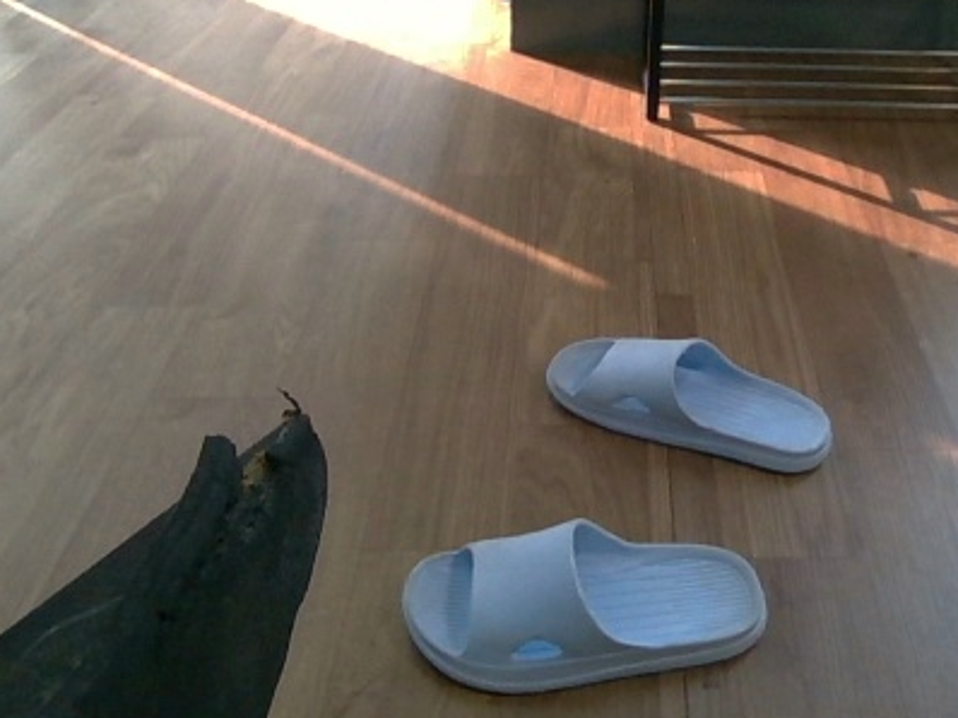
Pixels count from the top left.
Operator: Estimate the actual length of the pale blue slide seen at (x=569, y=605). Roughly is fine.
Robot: It's 23 centimeters long.
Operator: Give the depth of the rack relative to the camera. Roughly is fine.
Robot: Estimated at 136 centimeters.
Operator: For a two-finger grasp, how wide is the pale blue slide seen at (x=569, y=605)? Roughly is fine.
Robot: Approximately 10 centimeters.
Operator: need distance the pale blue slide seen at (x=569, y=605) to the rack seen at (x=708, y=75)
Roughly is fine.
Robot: About 90 centimeters apart.
